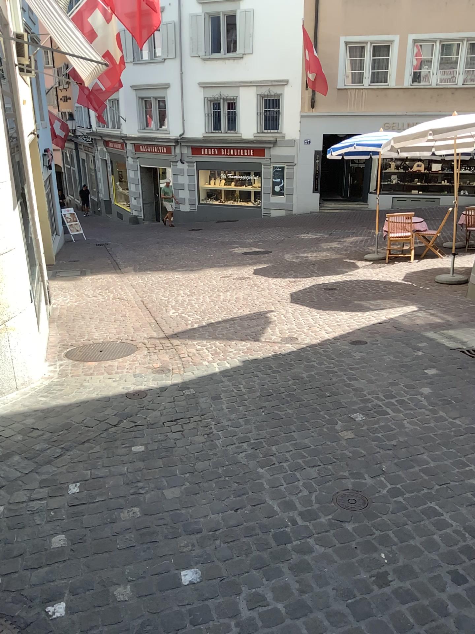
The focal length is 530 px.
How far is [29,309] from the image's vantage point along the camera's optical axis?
435 centimetres

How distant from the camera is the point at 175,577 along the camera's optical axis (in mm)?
2236

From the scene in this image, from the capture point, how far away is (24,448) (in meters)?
3.32

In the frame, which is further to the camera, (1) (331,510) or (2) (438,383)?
(2) (438,383)

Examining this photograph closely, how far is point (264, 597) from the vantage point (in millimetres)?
2102

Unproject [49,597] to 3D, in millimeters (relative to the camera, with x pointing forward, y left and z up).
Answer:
(2168, 777, -1157)

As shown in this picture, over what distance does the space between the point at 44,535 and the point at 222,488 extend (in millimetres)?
914

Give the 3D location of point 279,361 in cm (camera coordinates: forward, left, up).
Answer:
(473, -37, -42)

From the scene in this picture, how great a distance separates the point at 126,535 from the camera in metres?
2.52

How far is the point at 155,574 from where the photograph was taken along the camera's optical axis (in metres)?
2.26

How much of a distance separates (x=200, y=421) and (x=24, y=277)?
6.20 feet

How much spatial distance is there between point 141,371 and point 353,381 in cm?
183

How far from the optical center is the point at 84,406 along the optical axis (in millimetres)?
3926

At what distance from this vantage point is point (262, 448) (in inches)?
128

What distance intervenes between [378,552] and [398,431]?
3.87 feet

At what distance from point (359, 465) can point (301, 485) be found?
380mm

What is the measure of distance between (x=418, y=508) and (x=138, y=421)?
1.94 metres

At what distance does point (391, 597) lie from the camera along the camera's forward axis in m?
2.06

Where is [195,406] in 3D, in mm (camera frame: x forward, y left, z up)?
(3914, 320, -675)
